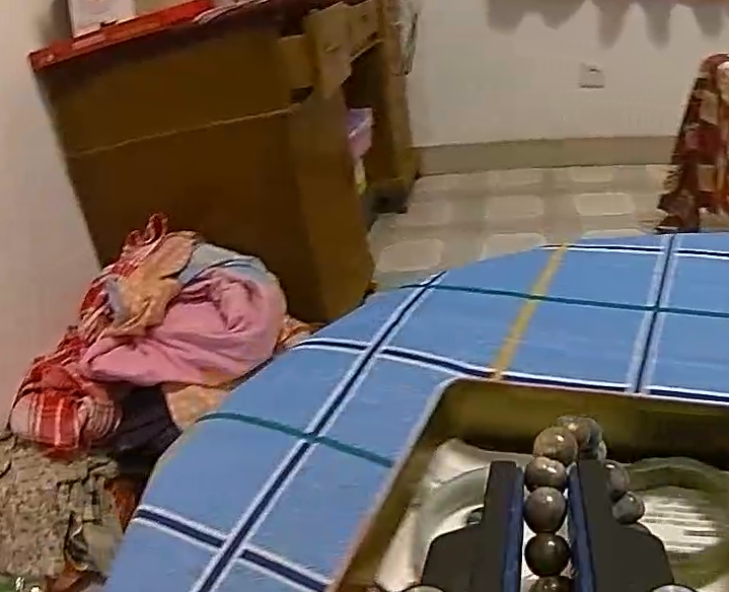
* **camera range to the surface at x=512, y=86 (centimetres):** 215
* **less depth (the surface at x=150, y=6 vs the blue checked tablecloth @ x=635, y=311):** blue checked tablecloth @ x=635, y=311
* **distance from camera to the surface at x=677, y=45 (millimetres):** 1904
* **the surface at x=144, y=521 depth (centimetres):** 30
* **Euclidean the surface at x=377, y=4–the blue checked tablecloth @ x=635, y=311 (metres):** 1.68
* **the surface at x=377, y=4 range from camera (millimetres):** 1780
